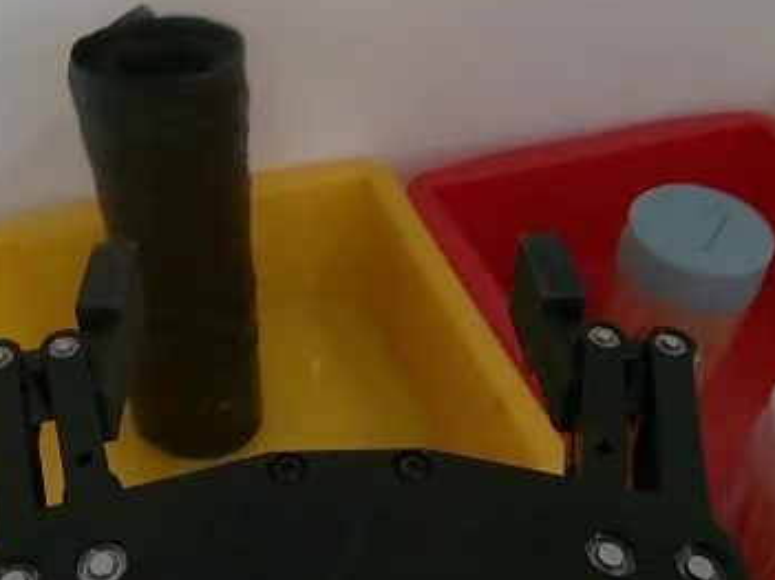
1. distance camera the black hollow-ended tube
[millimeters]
262 millimeters
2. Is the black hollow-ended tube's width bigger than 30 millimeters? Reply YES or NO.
YES
